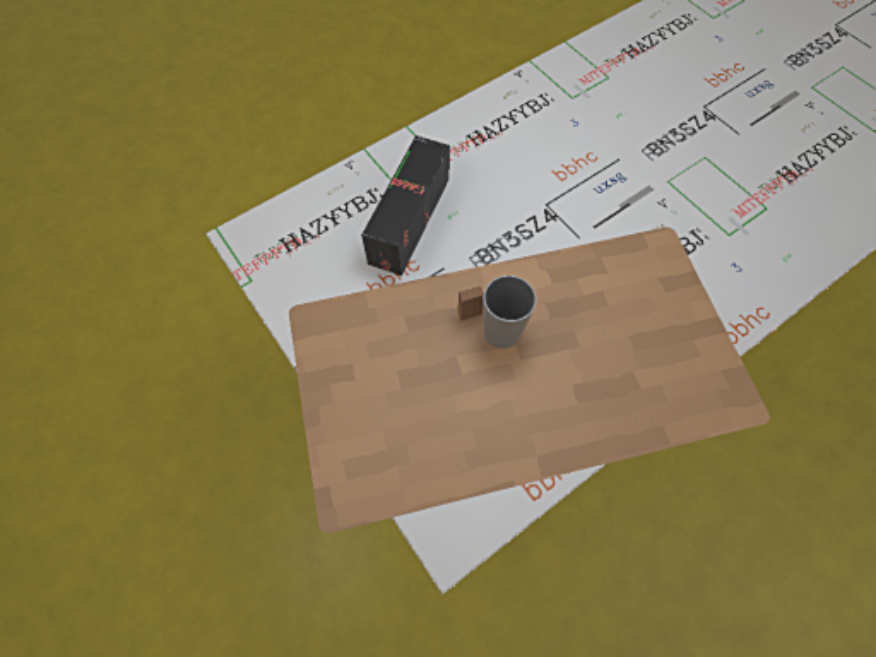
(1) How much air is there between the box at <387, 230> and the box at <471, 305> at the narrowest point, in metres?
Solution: 0.098
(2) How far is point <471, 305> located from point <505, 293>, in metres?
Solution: 0.048
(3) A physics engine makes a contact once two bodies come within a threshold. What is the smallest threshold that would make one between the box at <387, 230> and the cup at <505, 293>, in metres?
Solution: 0.134
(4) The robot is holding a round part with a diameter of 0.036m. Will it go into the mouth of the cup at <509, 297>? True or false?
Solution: True.
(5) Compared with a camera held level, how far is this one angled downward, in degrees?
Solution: 64
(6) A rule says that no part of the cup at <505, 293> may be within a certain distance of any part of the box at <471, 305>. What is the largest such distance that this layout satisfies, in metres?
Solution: 0.007
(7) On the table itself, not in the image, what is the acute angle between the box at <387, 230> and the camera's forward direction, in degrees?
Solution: 22
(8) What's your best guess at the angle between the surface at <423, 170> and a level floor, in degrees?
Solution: 1
